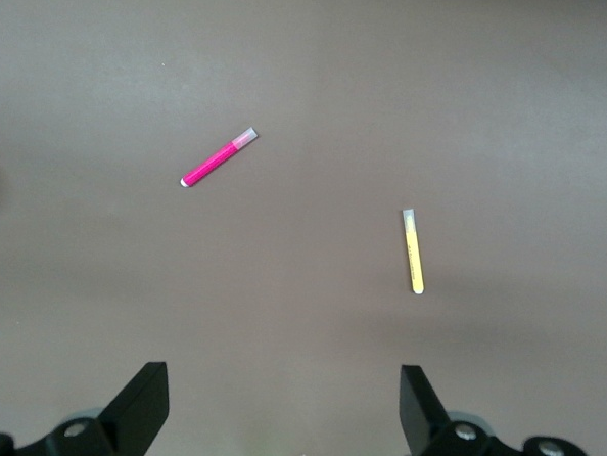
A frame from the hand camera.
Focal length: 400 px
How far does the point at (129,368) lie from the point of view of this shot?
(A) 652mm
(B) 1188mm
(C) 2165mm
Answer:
(A) 652mm
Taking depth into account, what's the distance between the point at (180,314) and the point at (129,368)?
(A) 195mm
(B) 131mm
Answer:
(B) 131mm
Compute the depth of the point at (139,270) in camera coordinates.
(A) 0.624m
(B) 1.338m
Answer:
(A) 0.624m
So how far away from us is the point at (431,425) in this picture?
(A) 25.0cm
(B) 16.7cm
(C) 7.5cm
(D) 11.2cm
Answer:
(D) 11.2cm
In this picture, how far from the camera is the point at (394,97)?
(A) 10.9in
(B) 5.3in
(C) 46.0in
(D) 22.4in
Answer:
(D) 22.4in
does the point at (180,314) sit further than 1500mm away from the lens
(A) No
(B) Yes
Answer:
(A) No
